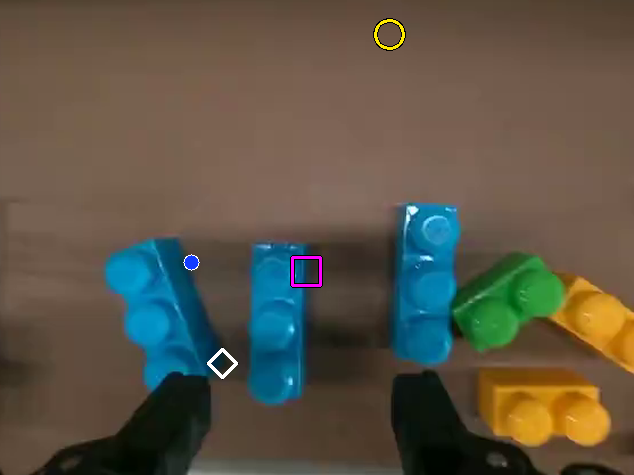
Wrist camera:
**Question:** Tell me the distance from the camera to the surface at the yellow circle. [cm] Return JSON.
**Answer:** {"result_cm": 30}

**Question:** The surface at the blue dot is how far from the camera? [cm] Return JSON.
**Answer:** {"result_cm": 31}

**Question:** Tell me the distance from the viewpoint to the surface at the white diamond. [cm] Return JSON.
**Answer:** {"result_cm": 31}

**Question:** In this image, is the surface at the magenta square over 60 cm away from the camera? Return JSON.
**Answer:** {"result": false}

